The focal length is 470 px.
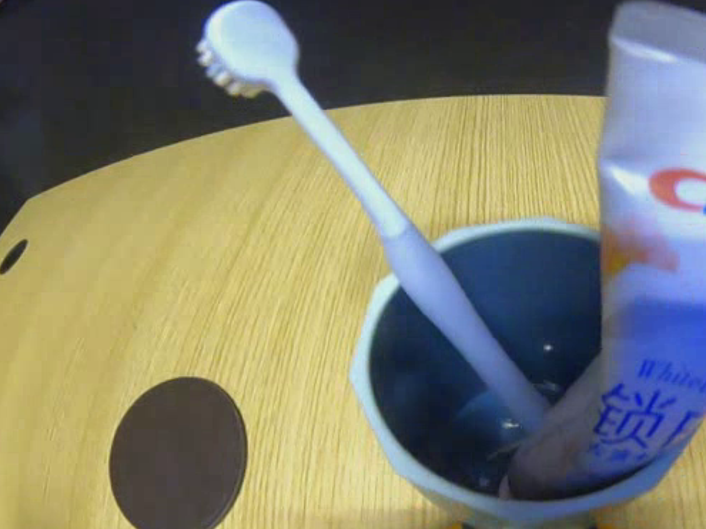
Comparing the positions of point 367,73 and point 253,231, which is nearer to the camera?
point 253,231

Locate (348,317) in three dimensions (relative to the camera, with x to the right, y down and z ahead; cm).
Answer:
(-0.2, 2.7, 20.8)

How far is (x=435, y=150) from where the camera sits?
0.954 feet

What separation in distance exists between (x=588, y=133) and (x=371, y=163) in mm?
146

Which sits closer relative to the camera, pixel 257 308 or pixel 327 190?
pixel 257 308

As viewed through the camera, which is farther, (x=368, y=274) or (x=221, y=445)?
(x=368, y=274)

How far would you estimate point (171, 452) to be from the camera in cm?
18.6

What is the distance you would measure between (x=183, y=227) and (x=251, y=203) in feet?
0.174

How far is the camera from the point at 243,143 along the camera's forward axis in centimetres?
35.7

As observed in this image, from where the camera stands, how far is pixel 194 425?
192 mm

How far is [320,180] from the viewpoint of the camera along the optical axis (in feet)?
0.942

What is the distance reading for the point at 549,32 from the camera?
259mm

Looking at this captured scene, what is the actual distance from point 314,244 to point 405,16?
0.187 m

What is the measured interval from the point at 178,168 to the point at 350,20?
184 mm

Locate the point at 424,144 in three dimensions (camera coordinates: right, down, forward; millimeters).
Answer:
(42, -91, 298)

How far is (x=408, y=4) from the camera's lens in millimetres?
264

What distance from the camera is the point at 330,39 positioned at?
0.986 feet
